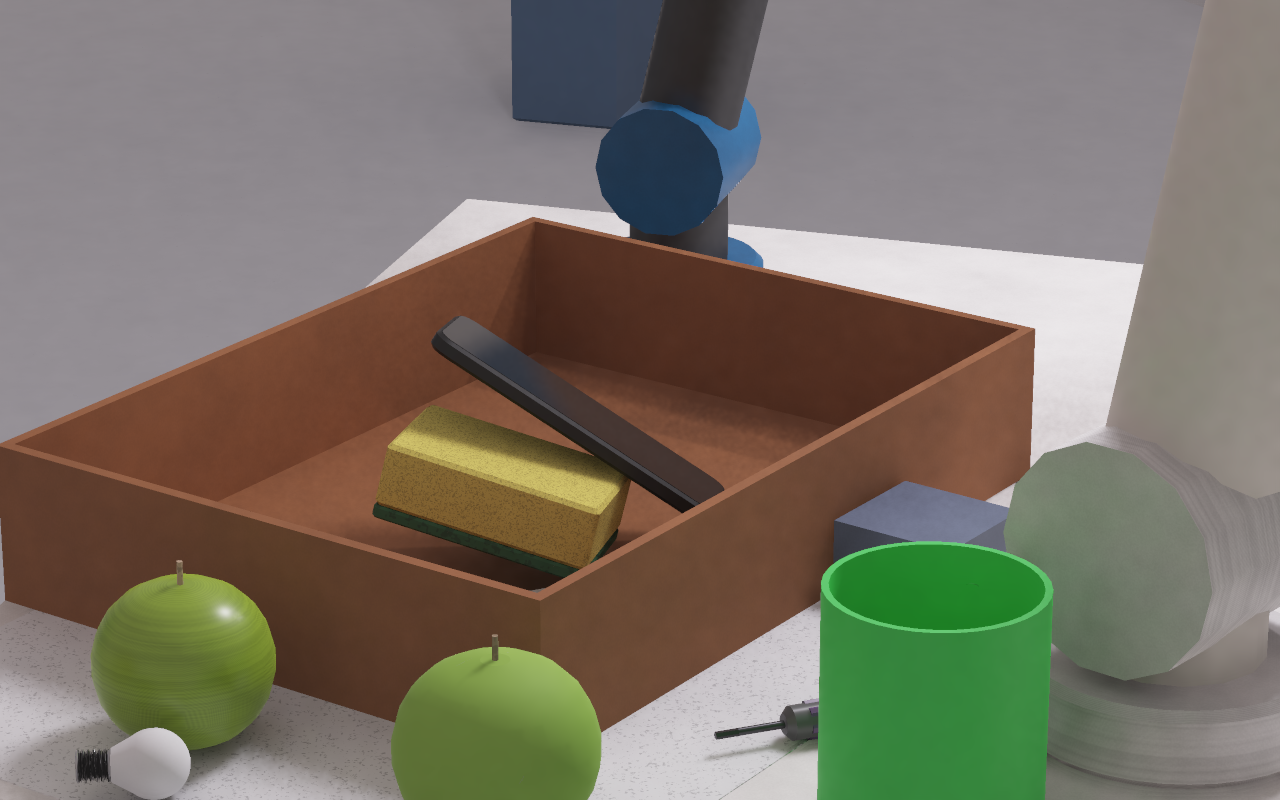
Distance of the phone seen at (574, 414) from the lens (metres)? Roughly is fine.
The z-distance from the camera to the phone seen at (574, 414) is 1.8m.

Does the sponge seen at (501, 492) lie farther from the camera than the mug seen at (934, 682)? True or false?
true

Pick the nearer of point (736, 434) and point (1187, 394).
Between point (736, 434) and point (1187, 394), the one closer to the camera is point (1187, 394).

